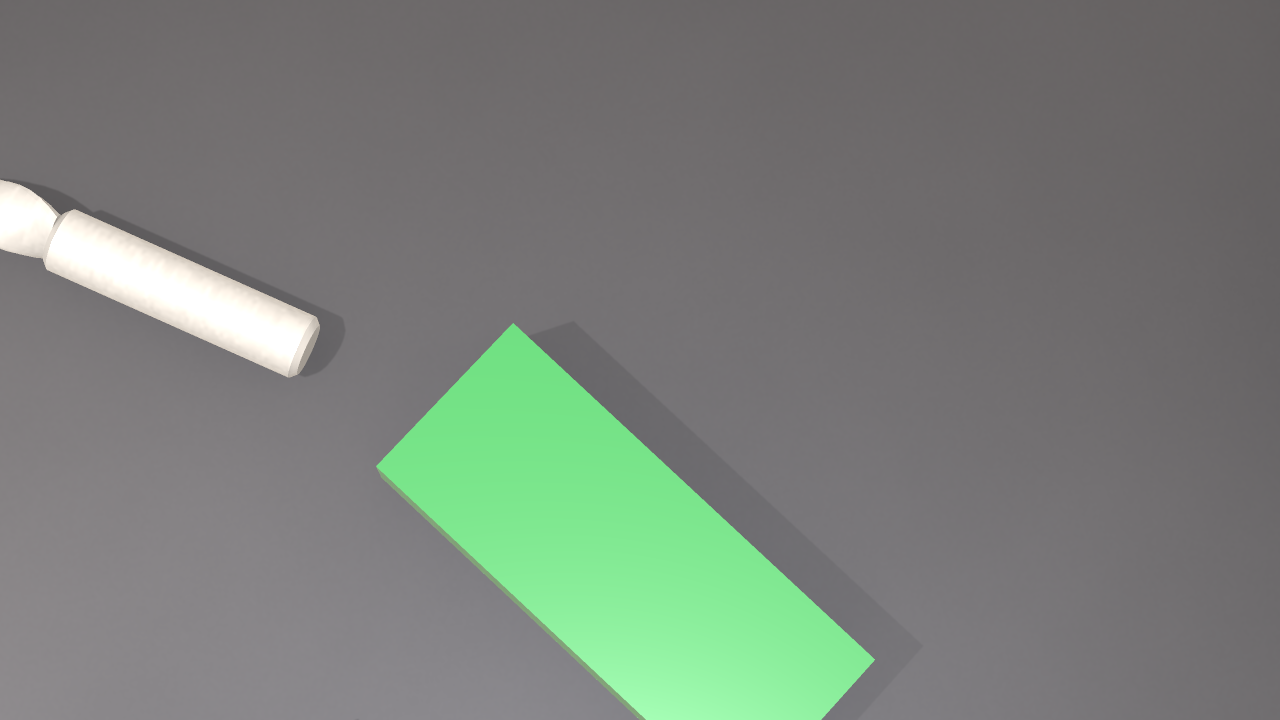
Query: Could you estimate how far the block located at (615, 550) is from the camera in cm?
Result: 30.6 cm.
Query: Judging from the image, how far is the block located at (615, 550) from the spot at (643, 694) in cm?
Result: 1.9 cm.
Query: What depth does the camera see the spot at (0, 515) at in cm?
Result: 31.7 cm.
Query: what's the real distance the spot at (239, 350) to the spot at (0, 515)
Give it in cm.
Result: 3.9 cm.
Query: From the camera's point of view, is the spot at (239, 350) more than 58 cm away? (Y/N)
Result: N.
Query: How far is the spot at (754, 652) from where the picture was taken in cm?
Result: 30.5 cm.
